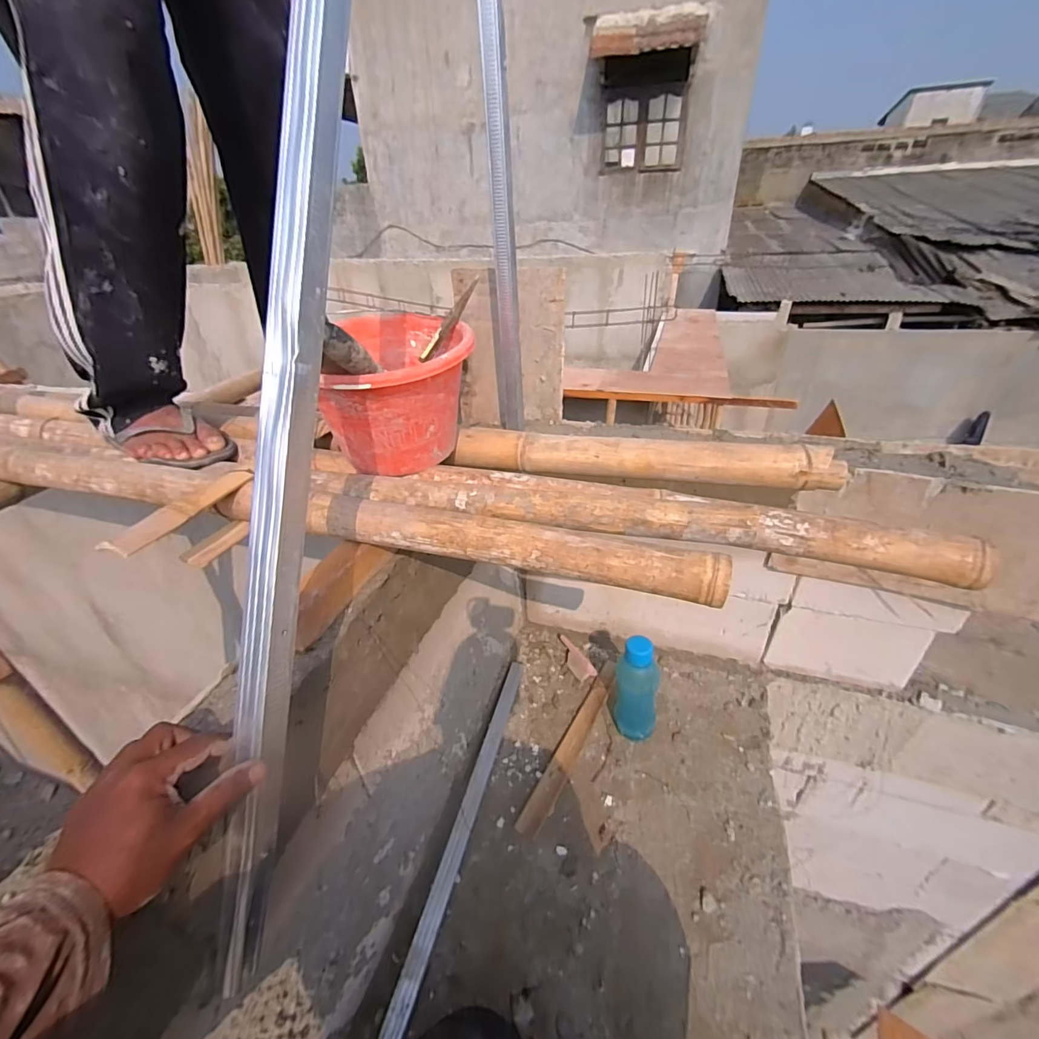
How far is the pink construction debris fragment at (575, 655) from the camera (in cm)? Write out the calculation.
Endpoints: (557, 635), (591, 681)
True span ≈ 14.7 cm
Span in the image = √((591 - 557)² + (681 - 635)²) = 57 px
Focal length ≈ 470 px
Distance from the camera = focal length × true span / span in the image = 470 × 14.7 / 57 = 121.2 cm
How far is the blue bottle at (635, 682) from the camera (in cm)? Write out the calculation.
Endpoints: (641, 635), (630, 741)
True span ≈ 22.3 cm
Span in the image = √((641 - 630)² + (741 - 635)²) = 107 px
Distance from the camera = focal length × true span / span in the image = 470 × 22.3 / 107 = 98.0 cm
